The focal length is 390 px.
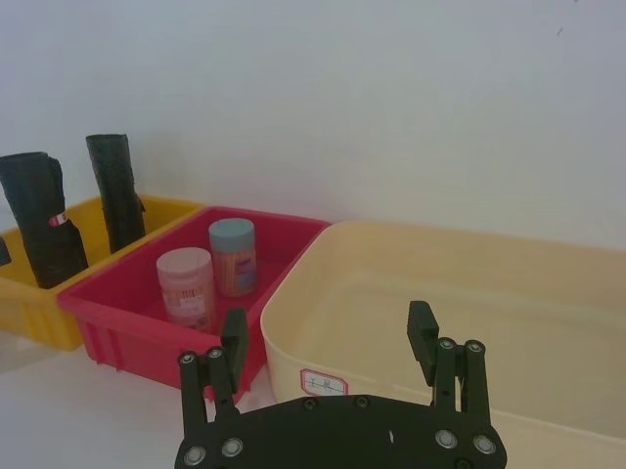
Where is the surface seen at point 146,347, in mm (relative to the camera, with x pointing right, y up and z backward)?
(-135, -90, -306)

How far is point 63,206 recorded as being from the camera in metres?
0.410

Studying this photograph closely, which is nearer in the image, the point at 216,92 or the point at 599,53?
the point at 599,53

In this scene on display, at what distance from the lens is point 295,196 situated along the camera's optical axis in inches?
19.00

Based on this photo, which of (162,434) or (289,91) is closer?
(162,434)

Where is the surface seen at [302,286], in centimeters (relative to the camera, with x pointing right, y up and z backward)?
(-1.2, -5.0, -37.2)

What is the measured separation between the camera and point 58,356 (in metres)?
0.351

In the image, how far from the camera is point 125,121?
0.523 m

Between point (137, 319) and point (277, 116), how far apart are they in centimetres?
27.5

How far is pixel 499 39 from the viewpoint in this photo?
0.337m

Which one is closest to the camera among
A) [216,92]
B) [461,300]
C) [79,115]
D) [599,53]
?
[599,53]

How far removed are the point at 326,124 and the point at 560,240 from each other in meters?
0.280

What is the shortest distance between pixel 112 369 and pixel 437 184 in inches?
14.52

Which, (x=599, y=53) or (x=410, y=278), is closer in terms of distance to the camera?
(x=599, y=53)

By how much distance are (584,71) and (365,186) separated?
228mm

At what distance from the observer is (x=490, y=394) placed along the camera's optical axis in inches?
12.48

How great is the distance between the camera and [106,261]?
0.375 m

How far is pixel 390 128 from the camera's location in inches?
16.31

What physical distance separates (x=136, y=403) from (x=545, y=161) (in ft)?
1.399

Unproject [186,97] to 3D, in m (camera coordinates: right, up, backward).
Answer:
(-0.161, 0.173, -0.479)

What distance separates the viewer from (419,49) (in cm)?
36.8

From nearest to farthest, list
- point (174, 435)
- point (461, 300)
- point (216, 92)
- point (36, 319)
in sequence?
point (174, 435) < point (36, 319) < point (461, 300) < point (216, 92)

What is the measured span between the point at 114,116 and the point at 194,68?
149 millimetres
